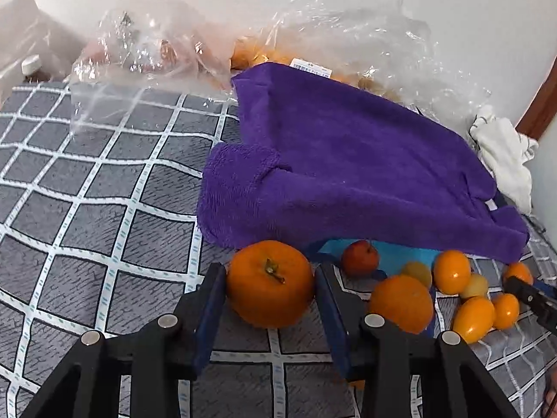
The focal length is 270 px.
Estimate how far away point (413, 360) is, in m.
0.061
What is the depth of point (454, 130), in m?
0.423
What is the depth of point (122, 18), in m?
0.220
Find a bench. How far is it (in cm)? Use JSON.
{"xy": [59, 205], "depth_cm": 13.0}
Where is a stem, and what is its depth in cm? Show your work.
Pixel: (271, 269)
Edges: (265, 262), (284, 281)
Apparent size = √((284 − 265)² + (281 − 262)²) = 27 px
Physical size ≈ 1.1 cm
Depth = focal length × physical size / apparent size = 270 × 1.1 / 27 = 11.0 cm
